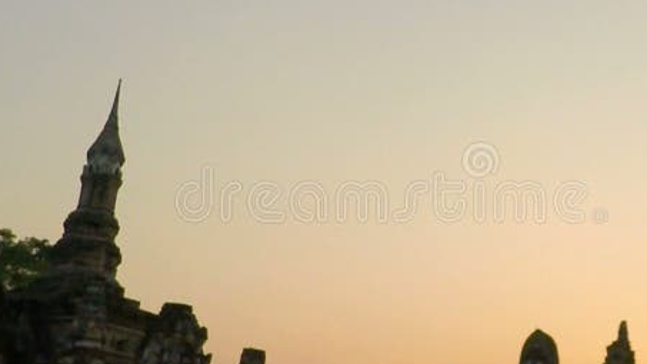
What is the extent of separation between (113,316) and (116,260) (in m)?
3.89

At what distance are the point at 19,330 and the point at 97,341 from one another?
11.6 feet

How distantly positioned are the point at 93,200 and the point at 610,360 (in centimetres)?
2009

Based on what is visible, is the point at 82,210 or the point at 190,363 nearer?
the point at 190,363

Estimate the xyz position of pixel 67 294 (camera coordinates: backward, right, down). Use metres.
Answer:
(-28.40, -7.10, 3.15)

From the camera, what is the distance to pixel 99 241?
31.3m

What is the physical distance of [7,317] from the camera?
1056 inches

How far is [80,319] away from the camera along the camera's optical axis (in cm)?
2496

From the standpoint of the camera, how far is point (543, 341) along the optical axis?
25858 mm

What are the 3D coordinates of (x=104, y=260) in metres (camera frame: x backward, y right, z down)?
(-31.36, -6.72, 2.43)

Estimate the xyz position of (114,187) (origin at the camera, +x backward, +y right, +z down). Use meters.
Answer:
(-32.97, -6.75, 0.19)

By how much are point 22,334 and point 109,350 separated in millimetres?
2415

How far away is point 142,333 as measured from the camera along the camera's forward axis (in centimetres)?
2892

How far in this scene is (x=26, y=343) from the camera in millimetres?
26957

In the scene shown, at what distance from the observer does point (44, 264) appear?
151 feet

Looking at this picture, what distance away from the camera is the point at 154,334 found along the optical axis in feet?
87.1

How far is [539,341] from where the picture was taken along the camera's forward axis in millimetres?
25866

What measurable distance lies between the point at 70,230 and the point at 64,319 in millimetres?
5063

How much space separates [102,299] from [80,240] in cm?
593
